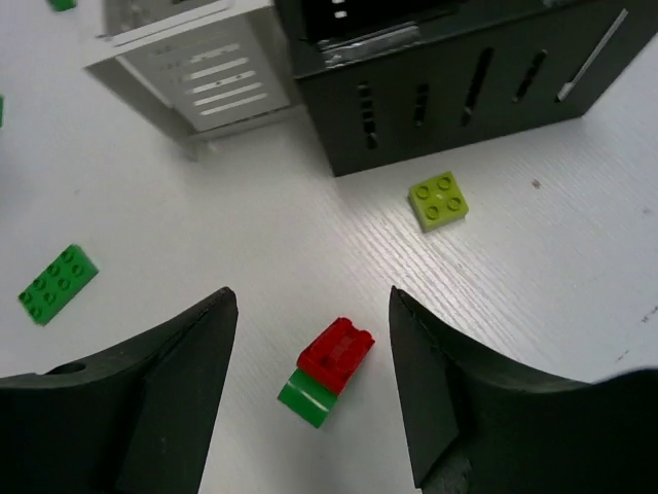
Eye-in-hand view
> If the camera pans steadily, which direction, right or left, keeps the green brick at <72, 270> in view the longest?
left
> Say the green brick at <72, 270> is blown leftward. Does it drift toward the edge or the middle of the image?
the edge
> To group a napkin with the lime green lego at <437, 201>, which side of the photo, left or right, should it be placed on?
right
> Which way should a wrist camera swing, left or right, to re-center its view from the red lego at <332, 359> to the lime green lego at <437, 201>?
right
